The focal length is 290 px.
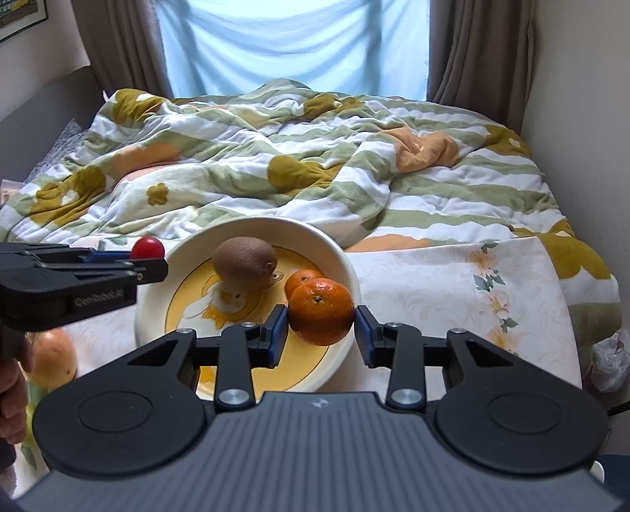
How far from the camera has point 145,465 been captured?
32 millimetres

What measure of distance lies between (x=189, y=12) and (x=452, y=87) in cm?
126.0

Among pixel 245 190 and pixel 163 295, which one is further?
pixel 245 190

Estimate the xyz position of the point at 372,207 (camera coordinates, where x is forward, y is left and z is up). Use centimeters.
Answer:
(57.0, -10.5, 7.2)

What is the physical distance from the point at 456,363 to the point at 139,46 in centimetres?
155.6

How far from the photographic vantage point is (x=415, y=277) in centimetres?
27.2

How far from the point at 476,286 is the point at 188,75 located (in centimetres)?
158.1

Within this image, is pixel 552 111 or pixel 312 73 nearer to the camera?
pixel 552 111

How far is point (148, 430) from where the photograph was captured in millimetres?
41

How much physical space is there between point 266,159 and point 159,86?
989mm

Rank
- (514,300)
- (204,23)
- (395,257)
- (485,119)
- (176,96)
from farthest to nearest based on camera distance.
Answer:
(176,96) > (204,23) > (485,119) > (395,257) > (514,300)

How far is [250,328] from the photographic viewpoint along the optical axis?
10.1cm

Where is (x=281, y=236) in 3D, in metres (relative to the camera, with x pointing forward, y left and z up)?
(0.288, 0.037, 0.007)

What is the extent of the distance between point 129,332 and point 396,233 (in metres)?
0.452

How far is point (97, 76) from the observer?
40.04 inches

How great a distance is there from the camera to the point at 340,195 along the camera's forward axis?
0.526 metres

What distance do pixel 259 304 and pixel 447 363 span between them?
0.195m

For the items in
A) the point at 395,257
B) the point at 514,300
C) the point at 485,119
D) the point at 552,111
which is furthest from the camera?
the point at 485,119

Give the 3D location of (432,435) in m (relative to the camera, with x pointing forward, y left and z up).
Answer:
(0.044, -0.022, -0.037)

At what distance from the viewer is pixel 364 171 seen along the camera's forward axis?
1.986 feet

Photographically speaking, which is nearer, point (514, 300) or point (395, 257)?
point (514, 300)

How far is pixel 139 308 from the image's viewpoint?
219 millimetres

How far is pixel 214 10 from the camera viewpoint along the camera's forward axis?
978 millimetres
